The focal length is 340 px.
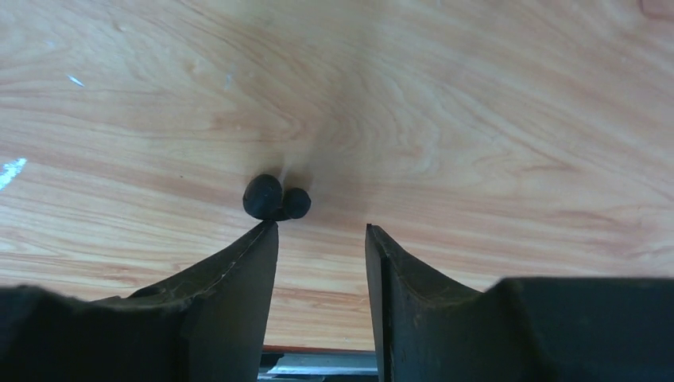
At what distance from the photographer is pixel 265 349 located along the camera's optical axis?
0.243m

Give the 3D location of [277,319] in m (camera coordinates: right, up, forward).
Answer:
(-0.035, -0.081, 0.212)

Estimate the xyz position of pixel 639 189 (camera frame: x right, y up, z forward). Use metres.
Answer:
(0.163, 0.000, 0.180)

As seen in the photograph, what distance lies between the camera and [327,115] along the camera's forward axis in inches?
4.92

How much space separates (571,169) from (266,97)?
147 mm

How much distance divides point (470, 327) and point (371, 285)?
88 millimetres

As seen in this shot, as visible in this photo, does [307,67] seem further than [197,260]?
No

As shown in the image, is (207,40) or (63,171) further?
(63,171)

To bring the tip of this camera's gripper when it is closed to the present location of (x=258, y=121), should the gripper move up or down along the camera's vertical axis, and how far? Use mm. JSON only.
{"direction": "up", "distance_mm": 42}

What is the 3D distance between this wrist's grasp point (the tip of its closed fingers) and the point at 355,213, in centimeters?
2.1

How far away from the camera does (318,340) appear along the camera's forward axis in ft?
0.782

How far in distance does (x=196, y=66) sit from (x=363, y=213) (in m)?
0.094

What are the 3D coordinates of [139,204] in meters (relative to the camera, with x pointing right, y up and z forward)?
(-0.079, -0.006, 0.139)

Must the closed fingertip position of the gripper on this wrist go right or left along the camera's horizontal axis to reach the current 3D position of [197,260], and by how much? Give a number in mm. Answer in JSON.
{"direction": "left", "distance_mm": 60}

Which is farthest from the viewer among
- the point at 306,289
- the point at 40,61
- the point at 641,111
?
the point at 306,289

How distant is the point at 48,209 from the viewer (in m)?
0.134

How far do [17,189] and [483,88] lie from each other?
0.178m

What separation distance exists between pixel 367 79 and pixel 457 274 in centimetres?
14.3

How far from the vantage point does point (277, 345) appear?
237mm

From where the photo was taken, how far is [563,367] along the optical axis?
2.9 centimetres

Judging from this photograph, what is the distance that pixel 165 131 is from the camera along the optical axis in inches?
4.72

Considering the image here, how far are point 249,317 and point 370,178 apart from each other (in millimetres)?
74

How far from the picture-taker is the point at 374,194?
15.4 centimetres

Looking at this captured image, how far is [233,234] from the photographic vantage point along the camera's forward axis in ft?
0.517

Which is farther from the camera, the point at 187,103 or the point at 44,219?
the point at 44,219

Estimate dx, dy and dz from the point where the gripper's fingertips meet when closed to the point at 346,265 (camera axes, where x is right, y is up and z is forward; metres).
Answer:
(0.013, -0.024, 0.037)

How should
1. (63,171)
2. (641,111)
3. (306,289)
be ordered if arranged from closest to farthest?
1. (63,171)
2. (641,111)
3. (306,289)
